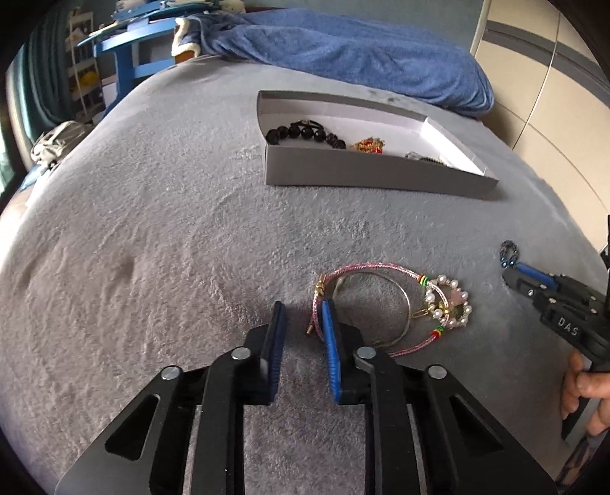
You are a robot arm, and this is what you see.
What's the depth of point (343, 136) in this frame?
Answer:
26.7cm
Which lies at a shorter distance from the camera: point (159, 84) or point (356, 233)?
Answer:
Point (356, 233)
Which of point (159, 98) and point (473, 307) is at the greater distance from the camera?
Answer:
Point (159, 98)
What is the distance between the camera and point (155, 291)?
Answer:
11.2cm
